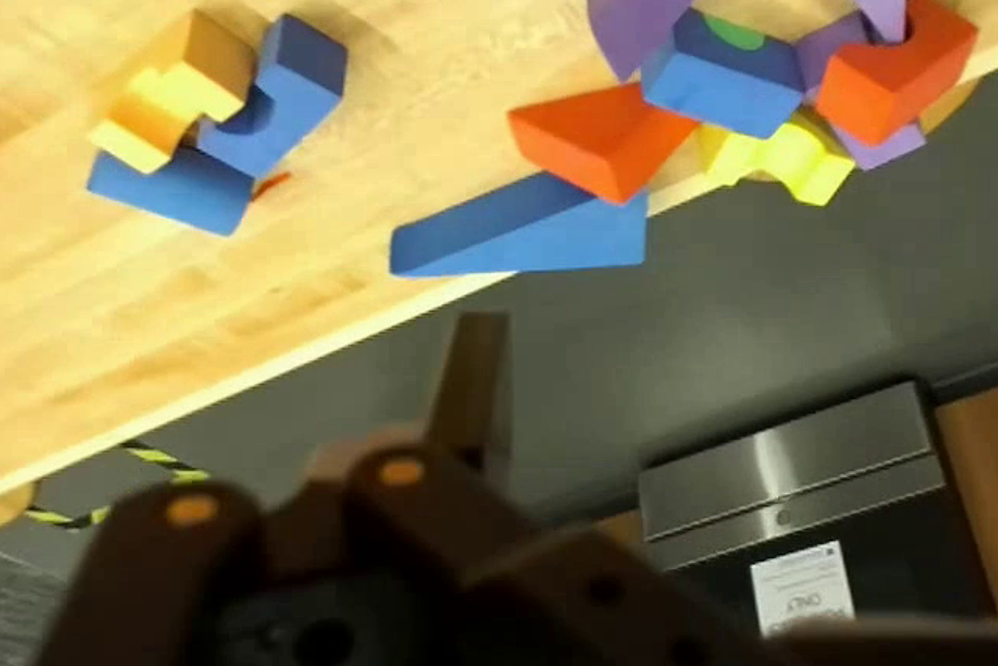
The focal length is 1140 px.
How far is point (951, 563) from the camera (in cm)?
242.2
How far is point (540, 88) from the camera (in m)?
0.606
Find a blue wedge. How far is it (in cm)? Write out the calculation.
Position in the image: (521, 228)
Edges: (515, 182), (520, 271)
Span in the image = sqrt((520 - 515)^2 + (271 - 182)^2) = 89 px
Actual span ≈ 5.1 cm
Depth = focal length * actual span / span in the image = 1140 * 5.1 / 89 = 65.3 cm
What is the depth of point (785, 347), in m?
2.559
